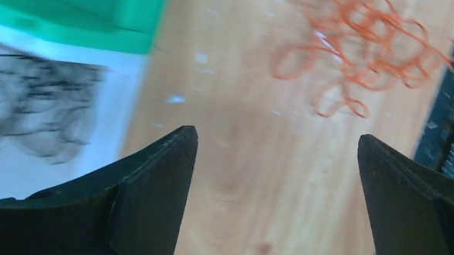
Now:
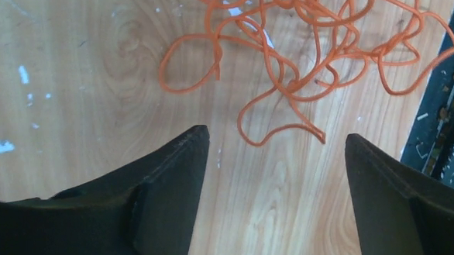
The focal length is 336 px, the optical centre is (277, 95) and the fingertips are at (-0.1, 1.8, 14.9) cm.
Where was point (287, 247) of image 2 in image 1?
[329, 207]
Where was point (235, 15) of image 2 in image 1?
[321, 38]
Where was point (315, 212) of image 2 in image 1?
[352, 182]
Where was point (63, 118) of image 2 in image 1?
[214, 86]
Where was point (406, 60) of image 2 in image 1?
[420, 78]
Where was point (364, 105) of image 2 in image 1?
[392, 106]
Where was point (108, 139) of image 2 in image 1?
[234, 103]
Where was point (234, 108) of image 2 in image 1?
[312, 95]
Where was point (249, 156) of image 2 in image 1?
[316, 129]
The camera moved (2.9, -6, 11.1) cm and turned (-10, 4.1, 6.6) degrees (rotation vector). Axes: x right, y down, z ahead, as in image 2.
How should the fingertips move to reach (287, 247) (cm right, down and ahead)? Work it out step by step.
In image 1: (329, 207)
Lens distortion: small
With the camera's turn undone = (329, 207) rotated by (10, -4.1, -6.6) degrees = (312, 139)
Disparity in y = 139 − 247 = -108 px
Pixels from centre = 139 − 95 = 44 px
Depth = (focal length × move down − pixels from centre × move ahead) / disparity = (336 × (-6) − 44 × 11.1) / (-108) = (-2016 − 488.4) / (-108) = -2504.4 / (-108) = 23.2 cm
Right of the camera = (x − centre x) × depth / focal length = (287 − 277) × 23.2 / 336 = 0.7 cm
Down from the camera = (y − centre y) × depth / focal length = (247 − 95) × 23.2 / 336 = 10.5 cm
Offset = (right, down, depth) − fingertips = (0.7, 10.5, 23.2) − (-0.1, 1.8, 14.9) = (0.8, 8.7, 8.3) cm
Between the fingers? no
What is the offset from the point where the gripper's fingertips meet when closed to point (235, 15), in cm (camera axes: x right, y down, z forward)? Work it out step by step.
In image 1: (321, 38)
Lens distortion: small
With the camera's turn undone = (321, 38) rotated by (10, -4.1, -6.6) degrees = (288, -28)
Disparity in x = 288 − 235 = 53 px
Pixels from centre = 288 − 277 = 11 px
Depth = (focal length × move right − pixels from centre × move ahead) / disparity = (336 × 2.9 − 11 × 11.1) / 53 = (974.4 − 122.1) / 53 = 852.3 / 53 = 16.1 cm
Right of the camera = (x − centre x) × depth / focal length = (235 − 277) × 16.1 / 336 = -2.0 cm
Down from the camera = (y − centre y) × depth / focal length = (15 − 95) × 16.1 / 336 = -3.8 cm
Offset = (right, down, depth) − fingertips = (-2.0, -3.8, 16.1) − (-0.1, 1.8, 14.9) = (-1.9, -5.6, 1.2) cm
Between the fingers? no
